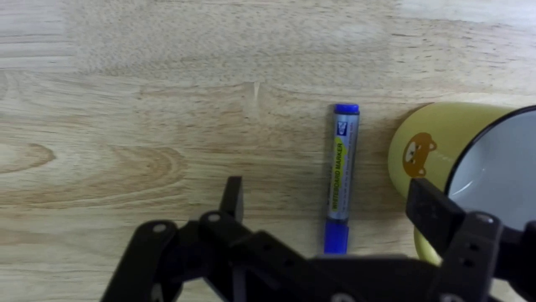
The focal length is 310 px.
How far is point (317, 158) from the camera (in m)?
0.245
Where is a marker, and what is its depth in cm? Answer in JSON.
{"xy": [345, 110], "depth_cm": 22.0}
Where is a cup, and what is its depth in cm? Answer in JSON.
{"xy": [464, 143], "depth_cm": 16.2}
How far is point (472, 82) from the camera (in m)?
0.239
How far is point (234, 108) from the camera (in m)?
0.230
